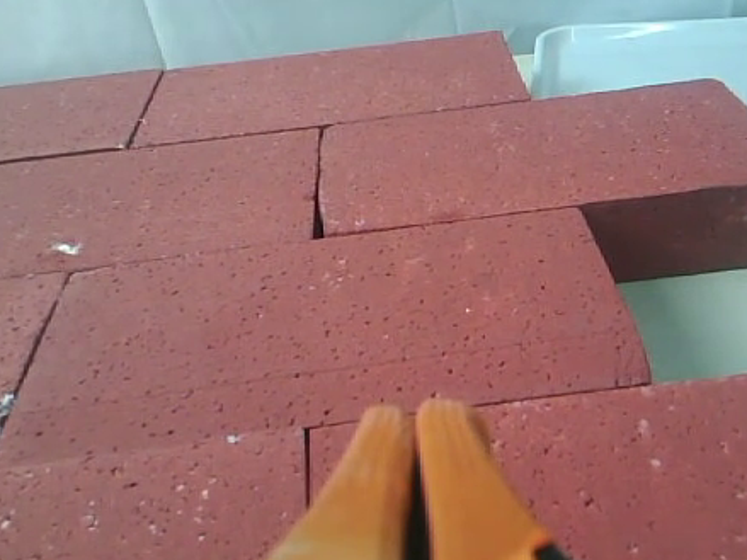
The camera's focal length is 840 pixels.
Determine if the end effector, advanced 170 mm along its pointing direction, would still be short of the brick @ <684, 186>. Reply YES or NO.
YES
Tell me whether the brick @ <684, 186> sits left of the fingers. Reply YES or NO.
NO
